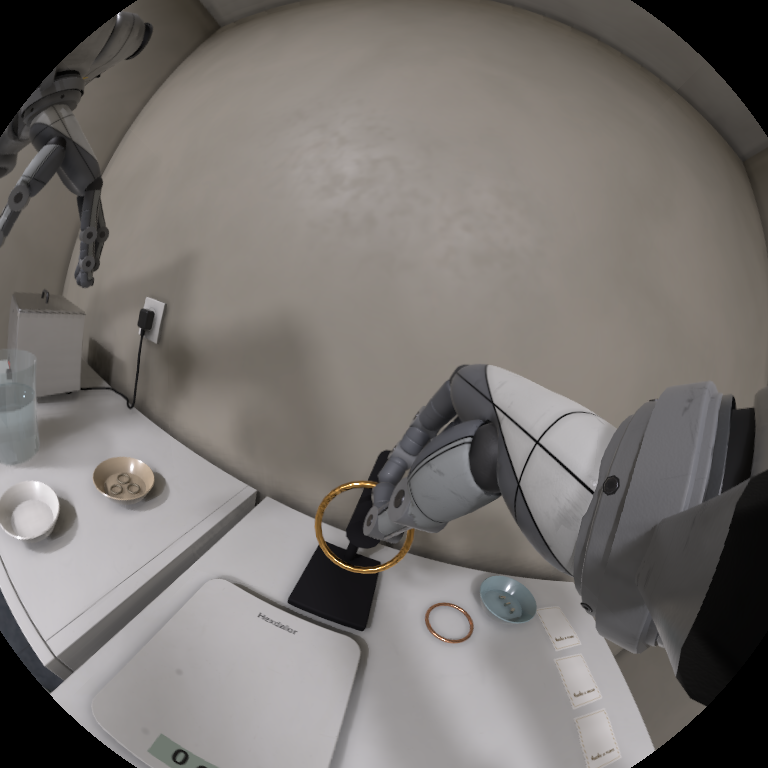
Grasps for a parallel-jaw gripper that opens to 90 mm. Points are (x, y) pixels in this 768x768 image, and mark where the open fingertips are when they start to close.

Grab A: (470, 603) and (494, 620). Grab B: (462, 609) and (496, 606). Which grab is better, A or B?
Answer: B

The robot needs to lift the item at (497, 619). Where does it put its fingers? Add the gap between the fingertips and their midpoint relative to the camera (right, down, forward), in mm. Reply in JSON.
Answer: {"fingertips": [[466, 602], [507, 635]], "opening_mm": 80, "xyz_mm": [137, 313, 253]}

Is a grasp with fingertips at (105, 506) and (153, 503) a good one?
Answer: Yes

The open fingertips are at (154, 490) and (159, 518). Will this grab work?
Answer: No

